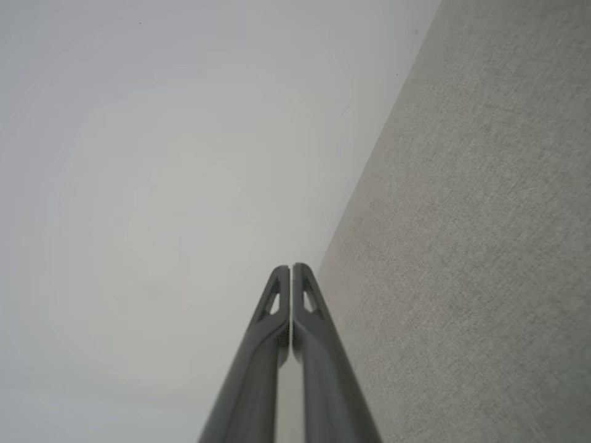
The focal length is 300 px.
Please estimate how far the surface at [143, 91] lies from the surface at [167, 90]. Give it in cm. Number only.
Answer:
4.0
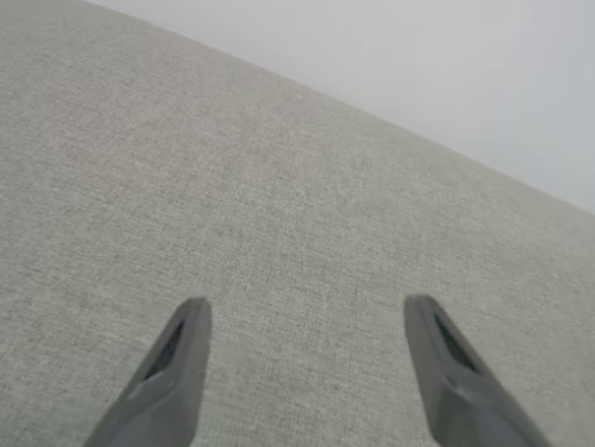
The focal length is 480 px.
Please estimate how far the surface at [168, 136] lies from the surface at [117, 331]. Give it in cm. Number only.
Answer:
13.0
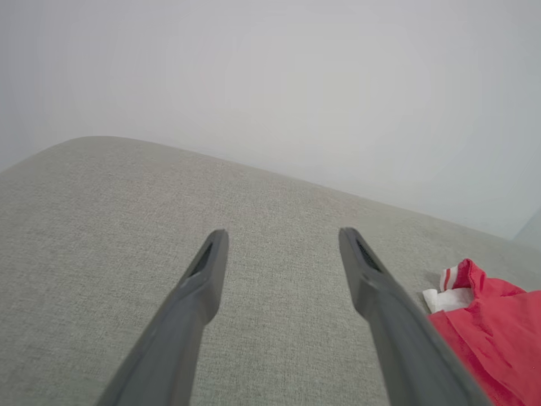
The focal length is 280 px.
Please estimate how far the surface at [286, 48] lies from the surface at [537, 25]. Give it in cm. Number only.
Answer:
47.7
